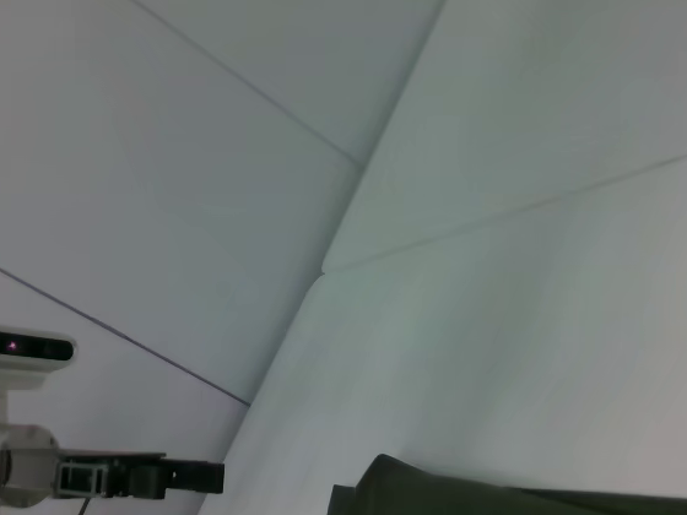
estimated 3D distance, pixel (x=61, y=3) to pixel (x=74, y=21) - 2.7 centimeters
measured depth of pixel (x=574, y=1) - 80.1 centimeters
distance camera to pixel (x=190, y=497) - 94.3 centimeters
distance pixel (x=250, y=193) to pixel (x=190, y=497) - 41.0 centimeters
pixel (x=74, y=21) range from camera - 96.8 centimeters
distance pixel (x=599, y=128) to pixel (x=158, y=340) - 59.9 centimeters
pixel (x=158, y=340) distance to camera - 95.6 centimeters
